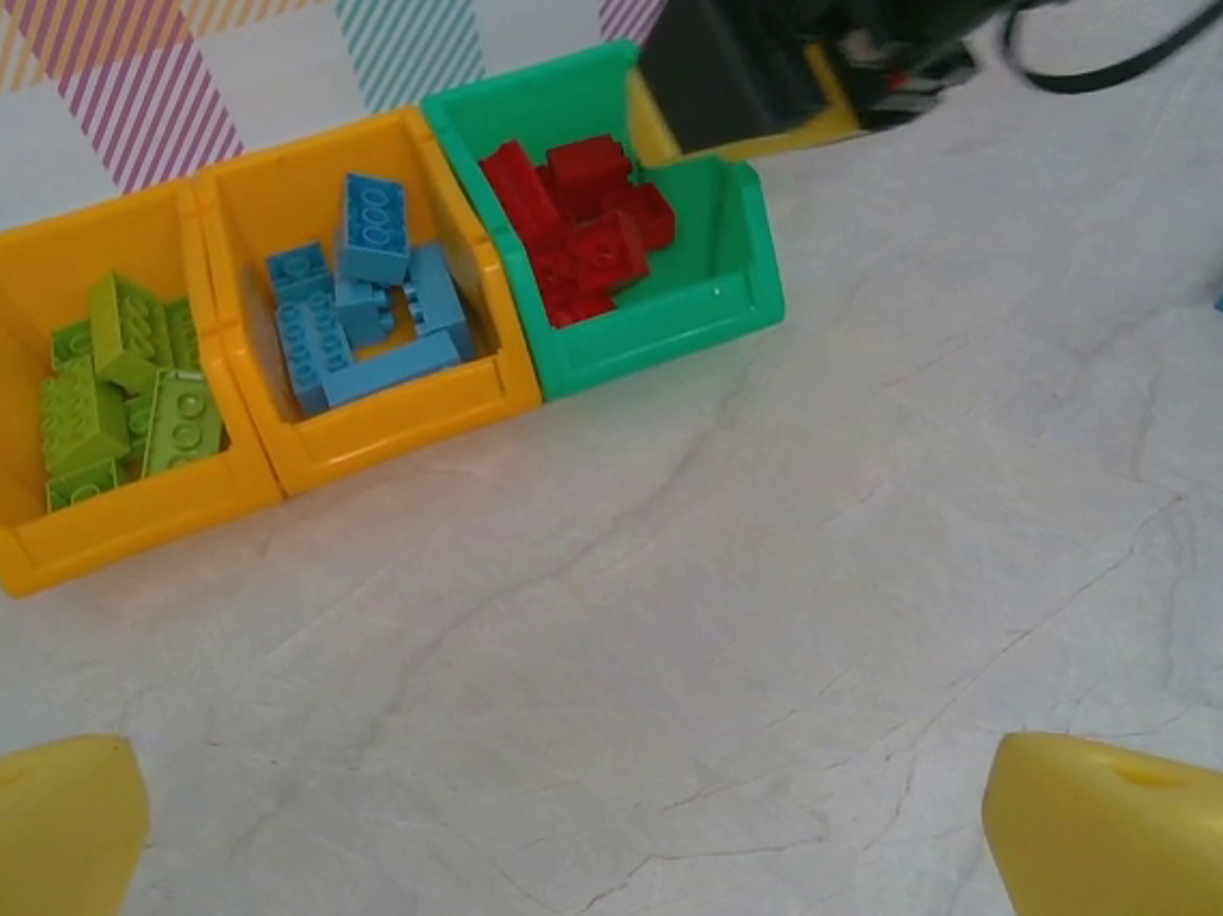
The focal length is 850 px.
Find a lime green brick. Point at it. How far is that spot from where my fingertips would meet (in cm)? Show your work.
Where the fingertips would meet: at (564, 780), depth ~ 9.3 cm
Lime green brick: at (132, 345), depth ~ 41.4 cm
Ahead = object depth - fingertip depth = 41.4 - 9.3 = 32.1 cm
Right of the fingertips ~ -21.0 cm
Down from the fingertips ~ -9.2 cm
Total distance = sqrt(ahead**2 + right**2 + down**2) = sqrt(32.1**2 + (-21.0)**2 + (-9.2)**2) = 39.4 cm
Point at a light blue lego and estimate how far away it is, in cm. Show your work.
Pixel: (370, 241)
Edges: (343, 225), (407, 235)
Apparent size = sqrt((407 - 343)**2 + (235 - 225)**2) = 65 px
Physical size ~ 3.2 cm
Depth = focal length * physical size / apparent size = 850 * 3.2 / 65 = 41.8 cm
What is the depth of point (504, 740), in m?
0.320
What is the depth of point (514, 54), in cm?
59.1
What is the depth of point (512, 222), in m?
0.436
